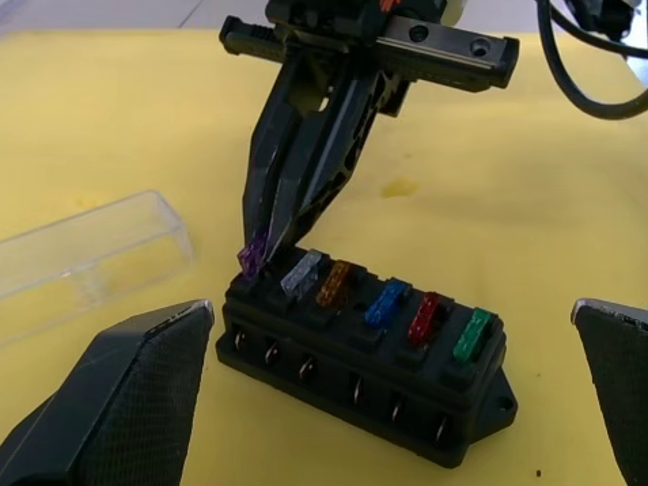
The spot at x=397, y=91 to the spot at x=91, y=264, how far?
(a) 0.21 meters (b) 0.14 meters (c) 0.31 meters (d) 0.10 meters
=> (b) 0.14 meters
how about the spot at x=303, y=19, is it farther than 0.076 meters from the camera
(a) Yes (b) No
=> (a) Yes
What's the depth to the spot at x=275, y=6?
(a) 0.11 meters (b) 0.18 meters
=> (b) 0.18 meters
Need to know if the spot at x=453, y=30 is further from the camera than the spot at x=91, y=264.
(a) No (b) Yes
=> (a) No
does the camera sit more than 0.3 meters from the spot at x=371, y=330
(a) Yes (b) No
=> (b) No
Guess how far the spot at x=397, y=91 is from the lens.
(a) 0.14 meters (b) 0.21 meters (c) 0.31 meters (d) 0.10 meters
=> (b) 0.21 meters
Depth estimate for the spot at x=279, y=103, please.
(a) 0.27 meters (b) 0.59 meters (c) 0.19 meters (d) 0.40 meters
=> (c) 0.19 meters
